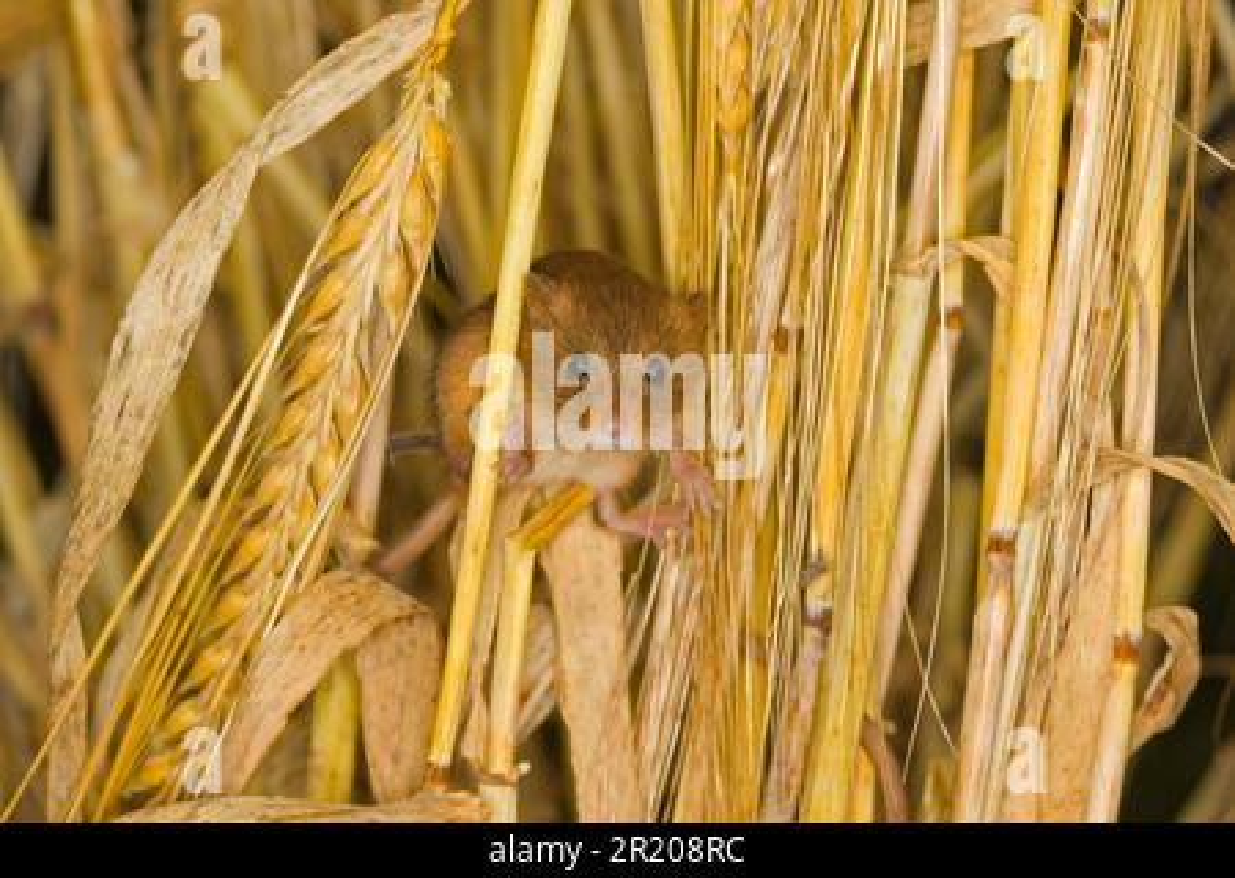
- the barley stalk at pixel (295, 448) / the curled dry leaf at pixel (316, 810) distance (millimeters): 42
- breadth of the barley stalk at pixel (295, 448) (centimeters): 1.1
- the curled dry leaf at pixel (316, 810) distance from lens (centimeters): 31.9
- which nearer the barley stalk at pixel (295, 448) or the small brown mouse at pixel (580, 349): barley stalk
